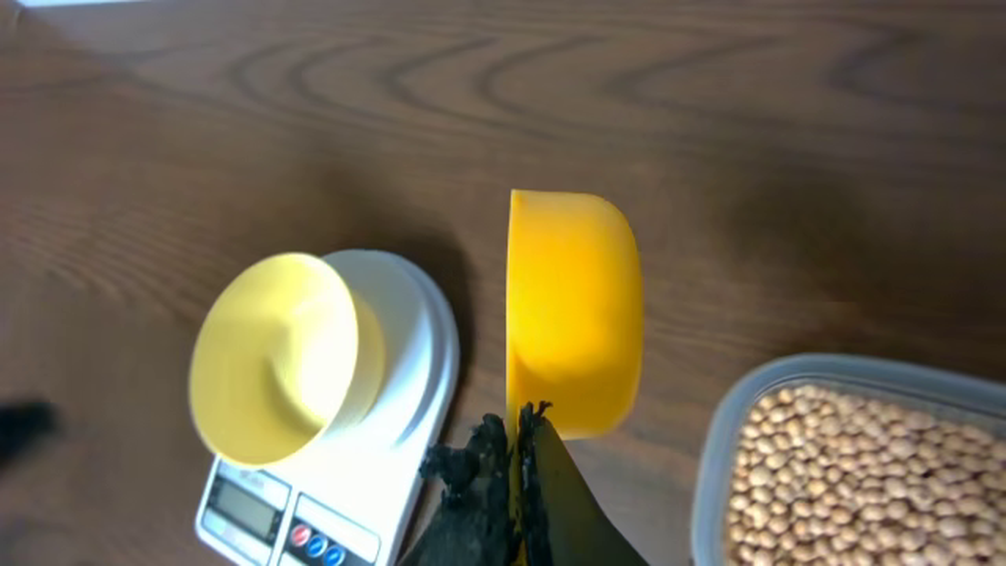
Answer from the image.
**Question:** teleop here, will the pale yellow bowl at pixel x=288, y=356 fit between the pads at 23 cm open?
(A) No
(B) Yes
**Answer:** B

